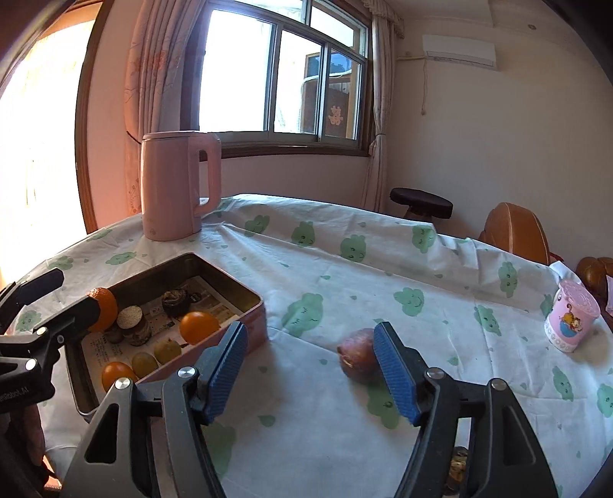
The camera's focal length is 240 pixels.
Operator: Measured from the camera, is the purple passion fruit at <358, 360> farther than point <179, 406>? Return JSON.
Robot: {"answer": true}
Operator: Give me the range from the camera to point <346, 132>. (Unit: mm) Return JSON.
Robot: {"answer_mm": 1993}
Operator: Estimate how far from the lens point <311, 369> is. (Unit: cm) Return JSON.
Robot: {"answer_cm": 19.8}
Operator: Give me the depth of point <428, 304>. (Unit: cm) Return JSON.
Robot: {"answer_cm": 29.2}
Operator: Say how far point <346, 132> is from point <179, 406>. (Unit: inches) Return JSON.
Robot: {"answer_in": 93.4}
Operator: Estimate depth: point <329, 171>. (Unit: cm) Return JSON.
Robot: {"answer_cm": 182.4}
